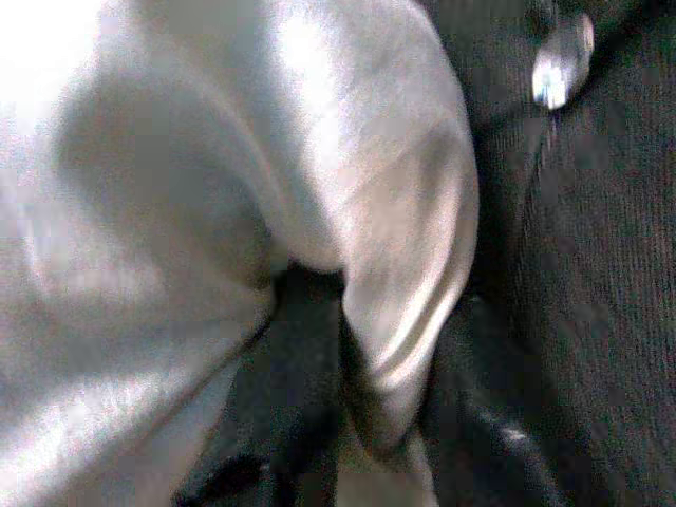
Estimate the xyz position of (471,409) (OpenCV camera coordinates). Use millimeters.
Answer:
(18, 21, 59)

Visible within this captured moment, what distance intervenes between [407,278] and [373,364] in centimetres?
1.6

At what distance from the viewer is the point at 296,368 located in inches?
2.44

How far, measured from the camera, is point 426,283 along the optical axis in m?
0.068

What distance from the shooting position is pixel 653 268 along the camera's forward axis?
0.244 feet

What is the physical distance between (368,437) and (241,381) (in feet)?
0.100

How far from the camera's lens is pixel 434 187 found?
6.7 centimetres

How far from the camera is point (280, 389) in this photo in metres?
0.060

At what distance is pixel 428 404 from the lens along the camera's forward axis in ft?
0.232

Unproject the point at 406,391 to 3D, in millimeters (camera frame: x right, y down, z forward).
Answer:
(11, 23, 71)

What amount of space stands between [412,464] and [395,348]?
0.98 inches

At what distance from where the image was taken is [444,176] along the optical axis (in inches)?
2.64

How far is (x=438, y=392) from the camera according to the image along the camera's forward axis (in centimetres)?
6.4

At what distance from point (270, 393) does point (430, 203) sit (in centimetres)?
3.7

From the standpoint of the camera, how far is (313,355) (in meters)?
0.063

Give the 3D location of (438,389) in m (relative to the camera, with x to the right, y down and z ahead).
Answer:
(0.015, 0.020, 0.064)
